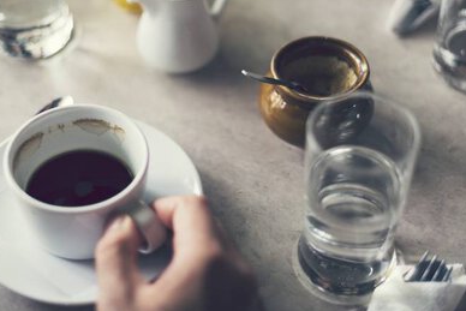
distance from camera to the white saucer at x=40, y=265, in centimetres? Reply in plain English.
Looking through the camera, the white saucer at x=40, y=265 is about 80.7 centimetres away.
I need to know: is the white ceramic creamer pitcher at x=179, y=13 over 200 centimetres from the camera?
nope
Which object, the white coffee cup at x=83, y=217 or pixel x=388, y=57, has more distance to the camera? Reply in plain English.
Comparing how far the white coffee cup at x=83, y=217 and pixel x=388, y=57 are from the camera, the farther is pixel x=388, y=57.
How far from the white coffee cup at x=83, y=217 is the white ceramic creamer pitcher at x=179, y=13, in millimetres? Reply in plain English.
A string stretched from the white ceramic creamer pitcher at x=179, y=13 to the white coffee cup at x=83, y=217 would measure 193 millimetres.
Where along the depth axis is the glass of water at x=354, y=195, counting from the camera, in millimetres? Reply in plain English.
In camera coordinates, the glass of water at x=354, y=195 has a depth of 819 millimetres.
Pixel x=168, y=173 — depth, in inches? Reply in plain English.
The z-distance from the camera to pixel x=168, y=173 is 33.5 inches.
